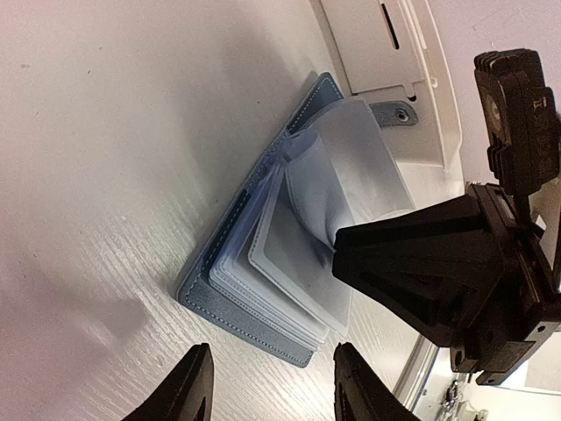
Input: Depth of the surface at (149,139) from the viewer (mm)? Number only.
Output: 108
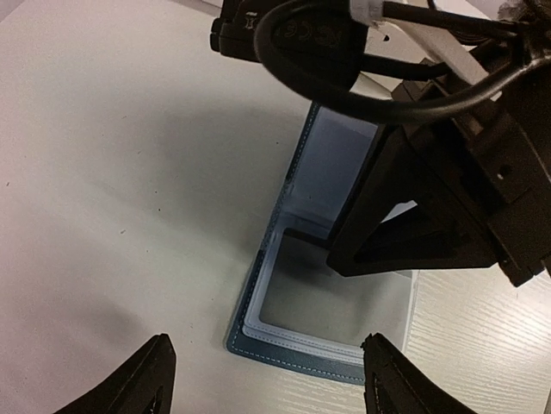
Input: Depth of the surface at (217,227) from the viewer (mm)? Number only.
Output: 163
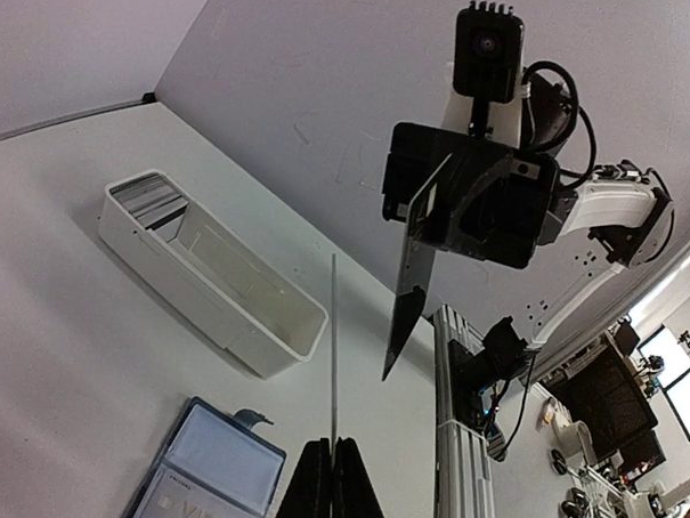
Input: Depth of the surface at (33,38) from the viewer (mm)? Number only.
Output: 303
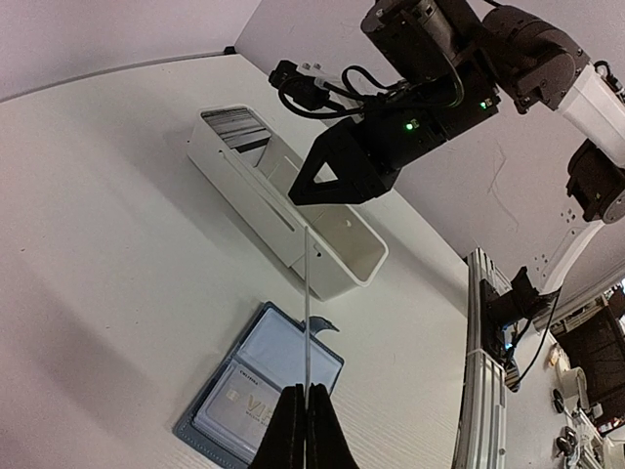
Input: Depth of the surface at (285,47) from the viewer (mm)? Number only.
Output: 661
